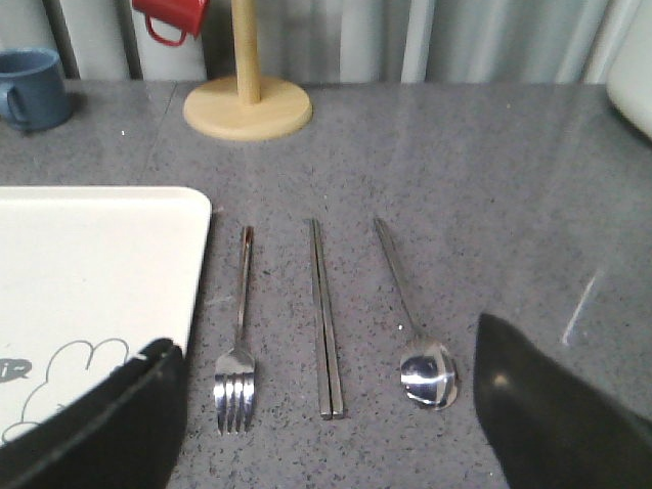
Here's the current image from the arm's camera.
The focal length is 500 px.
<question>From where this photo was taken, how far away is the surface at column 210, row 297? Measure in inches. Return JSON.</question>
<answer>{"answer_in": 14.7}</answer>
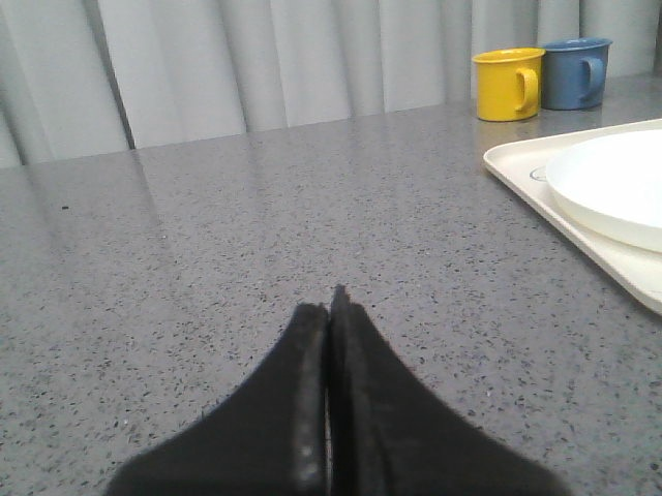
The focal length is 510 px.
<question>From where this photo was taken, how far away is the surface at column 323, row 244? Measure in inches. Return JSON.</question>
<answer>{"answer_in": 13.7}</answer>
